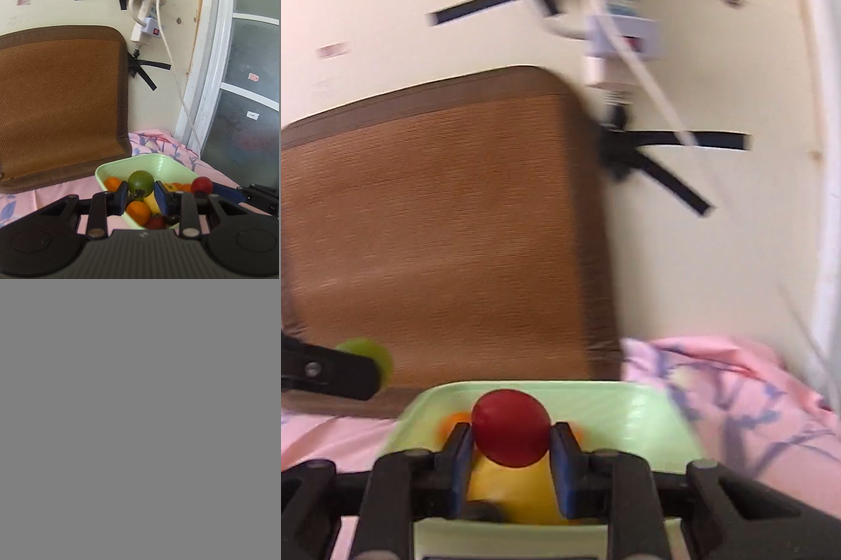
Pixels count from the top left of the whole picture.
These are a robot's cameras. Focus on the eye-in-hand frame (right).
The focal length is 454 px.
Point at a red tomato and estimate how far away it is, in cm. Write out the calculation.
Position in the image: (510, 428)
Edges: (507, 467), (513, 389)
Span in the image = √((513 - 507)² + (467 - 389)²) = 78 px
Physical span ≈ 2.6 cm
Depth = focal length × physical span / span in the image = 454 × 2.6 / 78 = 15.1 cm
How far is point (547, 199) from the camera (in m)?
0.42
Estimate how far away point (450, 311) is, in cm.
46.1
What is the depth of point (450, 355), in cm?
46.7
